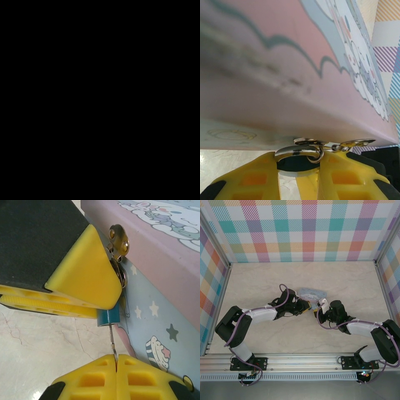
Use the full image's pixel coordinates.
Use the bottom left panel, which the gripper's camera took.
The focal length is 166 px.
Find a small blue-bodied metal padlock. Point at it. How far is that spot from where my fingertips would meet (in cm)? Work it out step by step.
Where the fingertips would meet: at (116, 363), depth ≈ 9.3 cm
Small blue-bodied metal padlock: at (108, 317), depth ≈ 9.2 cm
Ahead = object depth − fingertip depth = 9.2 − 9.3 = -0.1 cm
Right of the fingertips ≈ -0.4 cm
Down from the fingertips ≈ -2.6 cm
Total distance = √(ahead² + right² + down²) = √((-0.1)² + (-0.4)² + (-2.6)²) = 2.6 cm
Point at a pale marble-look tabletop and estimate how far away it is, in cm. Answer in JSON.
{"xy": [31, 343], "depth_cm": 20.7}
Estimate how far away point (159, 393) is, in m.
0.058
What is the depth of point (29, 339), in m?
0.211
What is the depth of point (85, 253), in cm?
7.0
